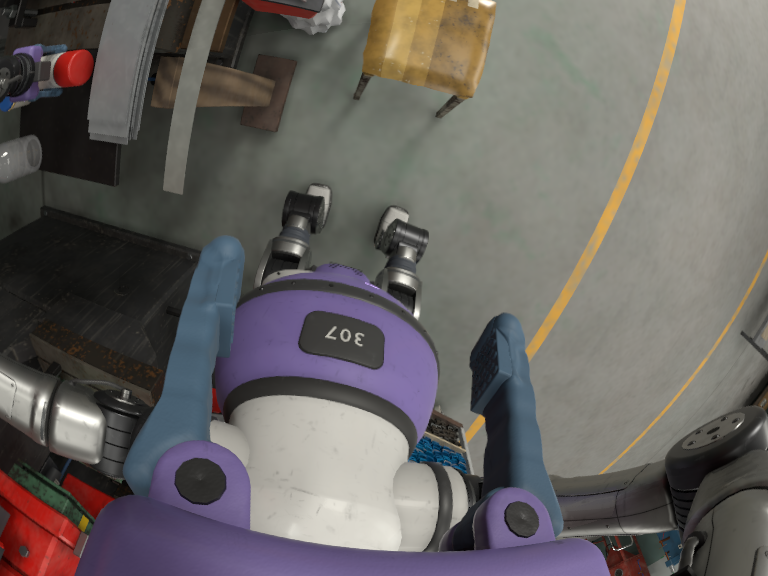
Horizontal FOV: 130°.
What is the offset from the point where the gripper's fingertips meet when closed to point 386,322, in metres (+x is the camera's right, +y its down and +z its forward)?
(0.011, 0.045, 0.373)

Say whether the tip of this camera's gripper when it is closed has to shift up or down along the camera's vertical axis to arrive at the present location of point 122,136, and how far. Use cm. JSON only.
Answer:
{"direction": "up", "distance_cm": 25.6}

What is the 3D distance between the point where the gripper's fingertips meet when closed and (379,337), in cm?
34.1

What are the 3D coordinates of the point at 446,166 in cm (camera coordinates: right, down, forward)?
(25.6, -49.7, 130.4)

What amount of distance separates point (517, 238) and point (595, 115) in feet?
2.31

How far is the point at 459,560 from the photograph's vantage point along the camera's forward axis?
3.8 centimetres

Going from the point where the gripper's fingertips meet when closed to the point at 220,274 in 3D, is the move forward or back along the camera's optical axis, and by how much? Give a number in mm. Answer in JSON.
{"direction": "back", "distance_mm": 35}

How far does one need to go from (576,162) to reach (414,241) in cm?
91.7

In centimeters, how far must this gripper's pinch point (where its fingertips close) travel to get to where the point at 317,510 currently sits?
24.9

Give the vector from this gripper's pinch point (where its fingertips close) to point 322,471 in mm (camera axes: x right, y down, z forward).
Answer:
(-55, 177, 164)

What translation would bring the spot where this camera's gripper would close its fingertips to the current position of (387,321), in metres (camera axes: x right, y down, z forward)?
(0.012, 0.044, 0.376)

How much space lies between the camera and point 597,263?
5.033ft

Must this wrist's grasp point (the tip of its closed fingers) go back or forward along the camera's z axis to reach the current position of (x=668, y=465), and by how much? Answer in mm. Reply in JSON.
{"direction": "forward", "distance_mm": 24}

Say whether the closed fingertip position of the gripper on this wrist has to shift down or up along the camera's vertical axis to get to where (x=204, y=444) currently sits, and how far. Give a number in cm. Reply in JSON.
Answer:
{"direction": "down", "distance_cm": 2.2}

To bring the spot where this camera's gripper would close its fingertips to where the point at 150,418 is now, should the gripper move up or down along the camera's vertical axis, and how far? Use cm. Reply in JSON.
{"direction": "down", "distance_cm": 1.9}

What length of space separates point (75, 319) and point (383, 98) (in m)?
1.41

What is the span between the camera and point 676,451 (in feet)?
0.55

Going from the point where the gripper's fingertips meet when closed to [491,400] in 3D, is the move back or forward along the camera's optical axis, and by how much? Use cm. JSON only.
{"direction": "back", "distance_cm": 2.6}

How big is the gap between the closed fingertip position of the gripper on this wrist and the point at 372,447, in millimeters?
277

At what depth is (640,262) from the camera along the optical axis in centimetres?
153.4
